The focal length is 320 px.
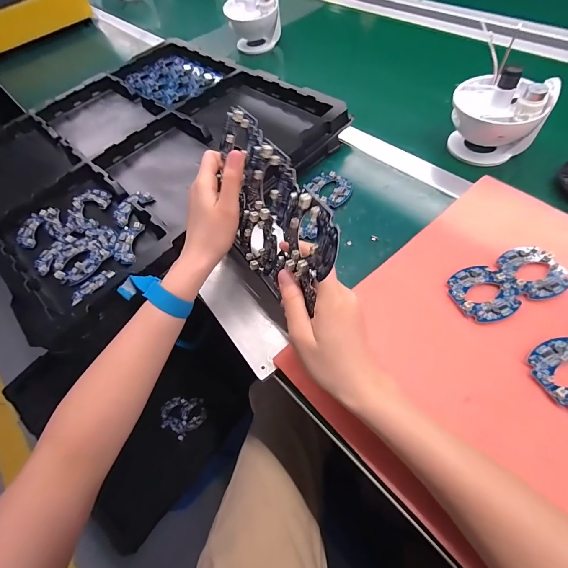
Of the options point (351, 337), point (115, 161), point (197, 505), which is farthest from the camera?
point (197, 505)

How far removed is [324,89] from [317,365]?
1.005 meters

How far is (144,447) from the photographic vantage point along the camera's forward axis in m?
0.690

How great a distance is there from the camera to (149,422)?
28.04 inches

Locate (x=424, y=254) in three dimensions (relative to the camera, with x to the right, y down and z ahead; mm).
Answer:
(172, -36, 388)

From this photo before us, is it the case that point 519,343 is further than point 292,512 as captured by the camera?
No

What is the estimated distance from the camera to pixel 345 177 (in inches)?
19.15

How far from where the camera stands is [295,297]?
0.879 feet

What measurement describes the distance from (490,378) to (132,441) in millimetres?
699

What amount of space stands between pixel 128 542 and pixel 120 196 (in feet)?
2.072

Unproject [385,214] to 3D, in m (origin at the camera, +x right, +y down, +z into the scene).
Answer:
(0.143, -0.098, 0.445)

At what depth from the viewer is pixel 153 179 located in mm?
563

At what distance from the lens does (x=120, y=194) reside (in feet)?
1.524

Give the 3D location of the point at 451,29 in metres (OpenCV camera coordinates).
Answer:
(0.425, -0.646, 0.804)

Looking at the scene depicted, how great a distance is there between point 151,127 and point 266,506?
61.7cm

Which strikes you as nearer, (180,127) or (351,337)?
(351,337)

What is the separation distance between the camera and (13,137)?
1.941 ft

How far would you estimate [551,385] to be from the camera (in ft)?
0.964

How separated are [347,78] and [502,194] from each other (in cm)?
75.0

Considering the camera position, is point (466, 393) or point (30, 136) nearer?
point (466, 393)

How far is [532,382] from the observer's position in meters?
0.301

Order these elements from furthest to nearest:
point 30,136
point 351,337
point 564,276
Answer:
point 30,136 > point 564,276 > point 351,337

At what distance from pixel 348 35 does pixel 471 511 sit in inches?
42.88
